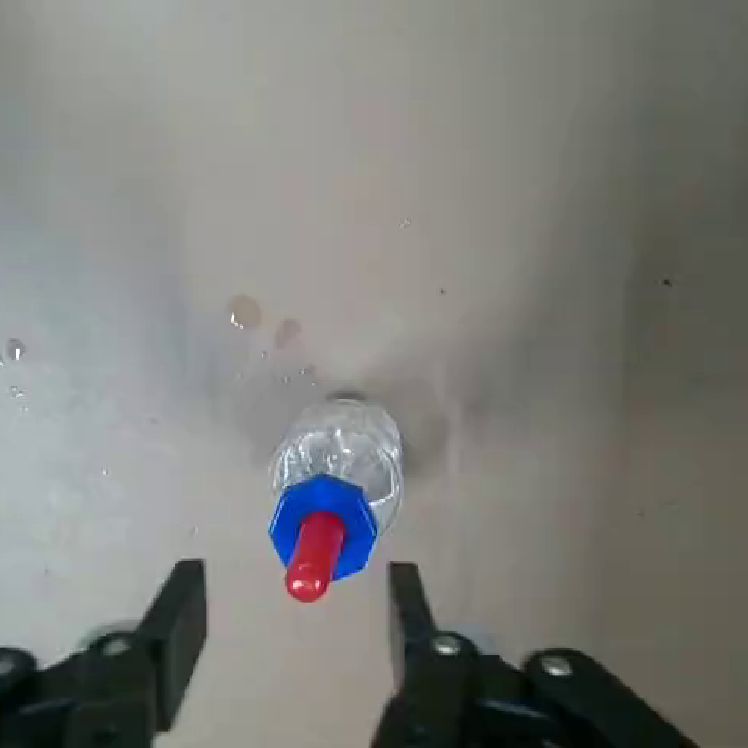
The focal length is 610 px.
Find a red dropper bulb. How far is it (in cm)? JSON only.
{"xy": [321, 530], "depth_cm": 19.4}
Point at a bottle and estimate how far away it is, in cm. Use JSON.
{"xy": [338, 458], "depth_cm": 23.6}
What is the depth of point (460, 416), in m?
0.296
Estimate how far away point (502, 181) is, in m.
0.279
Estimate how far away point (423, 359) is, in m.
0.294
